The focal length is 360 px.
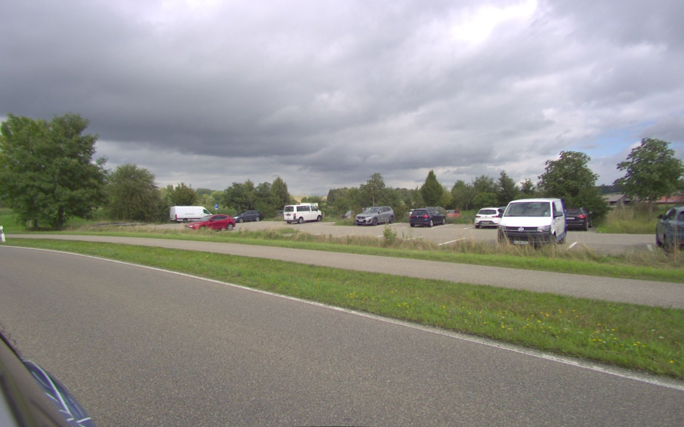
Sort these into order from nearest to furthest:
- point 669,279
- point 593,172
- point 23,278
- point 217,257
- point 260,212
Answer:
1. point 669,279
2. point 23,278
3. point 217,257
4. point 593,172
5. point 260,212

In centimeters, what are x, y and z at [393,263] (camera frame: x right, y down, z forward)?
(178, 156, 1118)

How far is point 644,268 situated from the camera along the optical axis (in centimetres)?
910

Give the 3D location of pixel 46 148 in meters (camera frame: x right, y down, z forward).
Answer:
(-25.93, -5.54, 31.82)

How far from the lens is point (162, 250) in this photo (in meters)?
16.5

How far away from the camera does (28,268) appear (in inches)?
412

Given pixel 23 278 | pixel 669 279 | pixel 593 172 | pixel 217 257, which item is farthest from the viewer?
pixel 593 172

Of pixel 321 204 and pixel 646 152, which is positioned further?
pixel 321 204

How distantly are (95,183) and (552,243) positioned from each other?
125 ft

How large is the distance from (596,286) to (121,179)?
5326 centimetres

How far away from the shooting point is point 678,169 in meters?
19.5

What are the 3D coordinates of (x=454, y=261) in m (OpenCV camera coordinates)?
(3.72, 1.51, 11.19)

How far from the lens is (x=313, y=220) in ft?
128

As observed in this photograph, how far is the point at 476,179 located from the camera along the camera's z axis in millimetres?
56934

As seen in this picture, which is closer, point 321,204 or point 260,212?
point 260,212

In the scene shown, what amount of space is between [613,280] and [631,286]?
0.57 metres

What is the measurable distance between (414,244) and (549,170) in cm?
1819

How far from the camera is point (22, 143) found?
109 ft

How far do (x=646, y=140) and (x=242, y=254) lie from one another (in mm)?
23797

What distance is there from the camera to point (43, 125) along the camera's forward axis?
119ft

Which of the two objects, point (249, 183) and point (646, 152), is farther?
point (249, 183)

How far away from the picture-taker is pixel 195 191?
62761mm

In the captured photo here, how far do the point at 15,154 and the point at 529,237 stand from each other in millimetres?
41516
